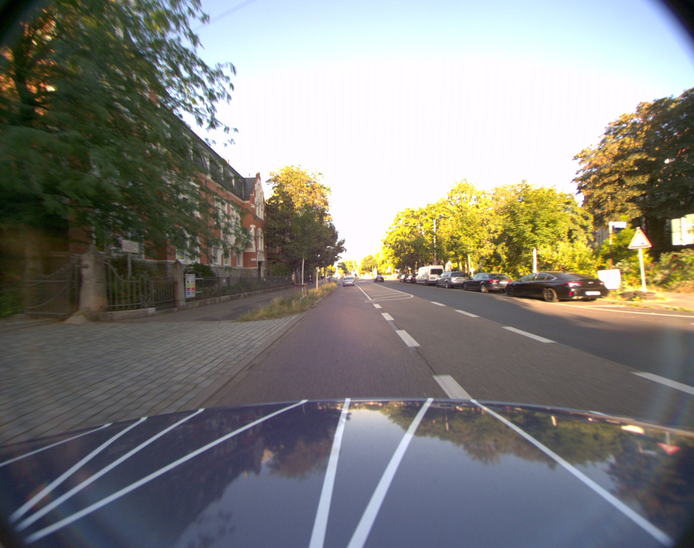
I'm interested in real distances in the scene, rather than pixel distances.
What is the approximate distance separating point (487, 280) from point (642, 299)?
7.54 metres

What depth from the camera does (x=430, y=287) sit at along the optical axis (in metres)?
21.9

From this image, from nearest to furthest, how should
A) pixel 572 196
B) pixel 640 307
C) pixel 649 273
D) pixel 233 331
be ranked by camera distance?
pixel 233 331
pixel 640 307
pixel 649 273
pixel 572 196

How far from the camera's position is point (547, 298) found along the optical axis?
1129 cm

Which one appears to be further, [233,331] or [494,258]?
[494,258]

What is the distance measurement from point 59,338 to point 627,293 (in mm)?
19294

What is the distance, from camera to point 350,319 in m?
8.21

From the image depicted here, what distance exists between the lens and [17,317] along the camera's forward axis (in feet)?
25.3

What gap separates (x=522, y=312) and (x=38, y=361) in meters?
12.4

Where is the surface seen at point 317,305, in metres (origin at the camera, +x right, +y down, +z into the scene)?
(-1.70, 1.58, 13.27)

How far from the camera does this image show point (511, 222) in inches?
627

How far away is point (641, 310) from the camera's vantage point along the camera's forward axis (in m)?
8.03

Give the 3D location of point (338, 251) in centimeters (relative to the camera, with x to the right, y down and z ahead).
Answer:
(-105, -272, 2632)

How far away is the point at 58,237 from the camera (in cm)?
970

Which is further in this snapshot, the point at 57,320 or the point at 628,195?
the point at 628,195

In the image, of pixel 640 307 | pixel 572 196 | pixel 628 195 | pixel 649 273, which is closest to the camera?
pixel 640 307

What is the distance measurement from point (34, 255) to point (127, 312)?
4459mm

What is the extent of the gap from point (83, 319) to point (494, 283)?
784 inches

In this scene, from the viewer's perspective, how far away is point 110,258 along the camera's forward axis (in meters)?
11.4

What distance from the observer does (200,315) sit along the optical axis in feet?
31.4

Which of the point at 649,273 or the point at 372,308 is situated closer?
the point at 372,308

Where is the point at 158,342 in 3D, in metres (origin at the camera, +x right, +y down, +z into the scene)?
(-4.54, 1.58, 5.81)

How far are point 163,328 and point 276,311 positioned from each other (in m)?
3.66
